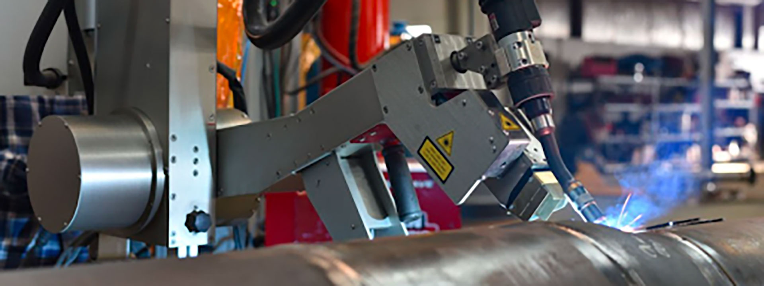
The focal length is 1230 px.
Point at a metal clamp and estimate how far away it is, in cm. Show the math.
Pixel: (523, 50)
Edges: (499, 40), (548, 62)
Apparent span = sqrt((548 - 499)^2 + (62 - 40)^2) = 54 px
Physical span: about 5.4 cm
Depth = focal length * physical span / apparent span = 1230 * 5.4 / 54 = 123.0 cm
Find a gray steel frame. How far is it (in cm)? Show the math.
Pixel: (351, 120)
Edges: (218, 174), (513, 117)
Apparent span = sqrt((513 - 218)^2 + (174 - 117)^2) = 300 px
Physical span: about 34.2 cm
Depth = focal length * physical span / apparent span = 1230 * 34.2 / 300 = 140.2 cm
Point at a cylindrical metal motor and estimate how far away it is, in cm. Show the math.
Pixel: (95, 173)
Edges: (27, 179), (162, 169)
Apparent span = sqrt((162 - 27)^2 + (179 - 169)^2) = 135 px
Physical span: about 16.5 cm
Depth = focal length * physical span / apparent span = 1230 * 16.5 / 135 = 150.3 cm
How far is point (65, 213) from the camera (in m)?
1.480
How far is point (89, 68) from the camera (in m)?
1.625
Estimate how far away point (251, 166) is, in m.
1.510
